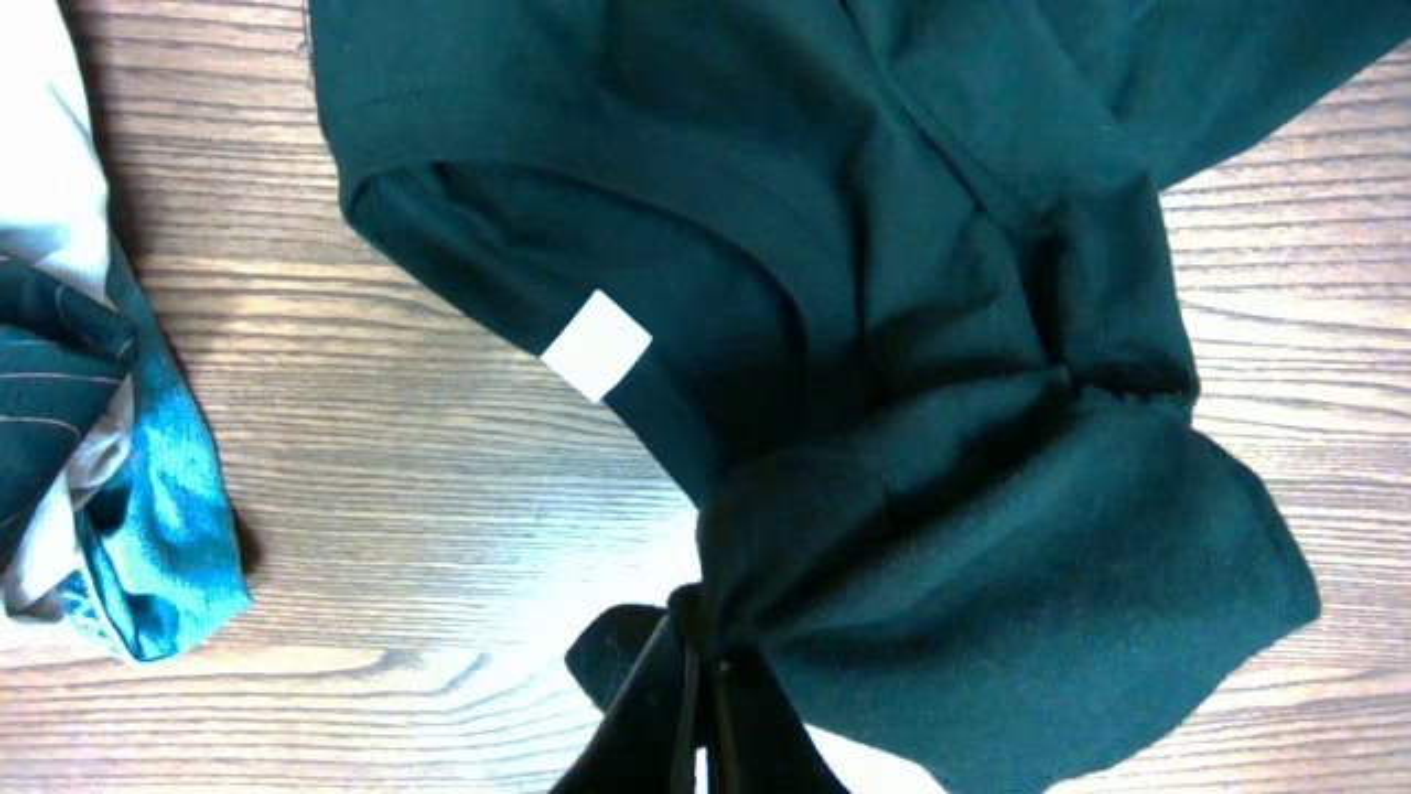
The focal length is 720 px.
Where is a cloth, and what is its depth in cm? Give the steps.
Position in the image: (120, 565)
Endpoints: (78, 74), (131, 659)
Apparent size = sqrt((131 - 78)^2 + (659 - 74)^2) = 587 px
Real size ≈ 19.6 cm
Distance from the camera = focal length * real size / apparent size = 720 * 19.6 / 587 = 24.0 cm
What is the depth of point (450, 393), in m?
0.267
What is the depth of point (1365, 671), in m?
0.317
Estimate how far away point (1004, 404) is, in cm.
23.5
